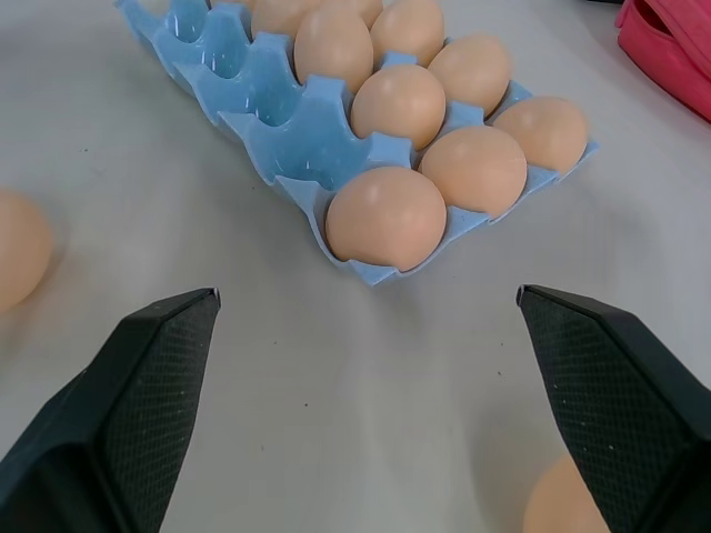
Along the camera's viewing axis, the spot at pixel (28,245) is 5.8 in out.
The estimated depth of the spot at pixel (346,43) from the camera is 8.3 in.
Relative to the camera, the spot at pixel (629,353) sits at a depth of 2.6 in.
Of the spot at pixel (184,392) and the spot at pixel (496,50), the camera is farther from the spot at pixel (496,50).
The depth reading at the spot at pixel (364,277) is 5.8 in.
